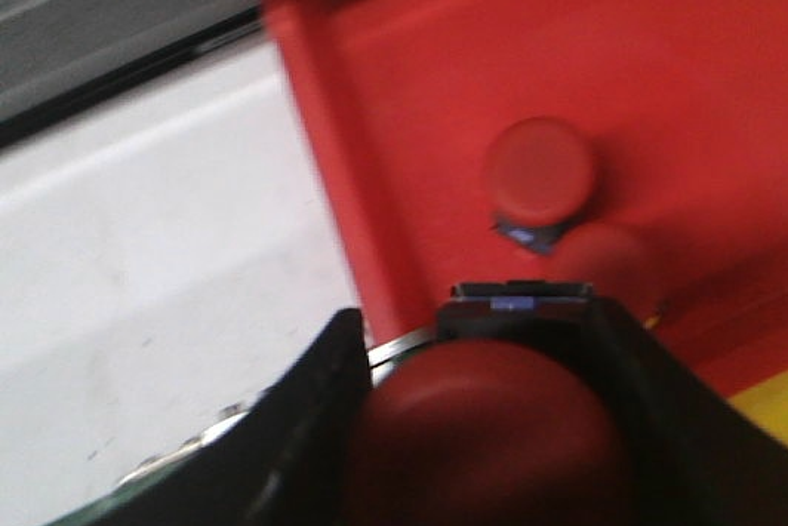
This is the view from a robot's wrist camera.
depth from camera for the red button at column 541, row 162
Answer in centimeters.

25.0 centimeters

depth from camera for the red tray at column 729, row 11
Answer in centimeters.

33.5 centimeters

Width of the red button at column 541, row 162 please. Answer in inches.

1.5 inches

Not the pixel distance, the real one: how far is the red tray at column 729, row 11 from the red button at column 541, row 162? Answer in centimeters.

14.4 centimeters

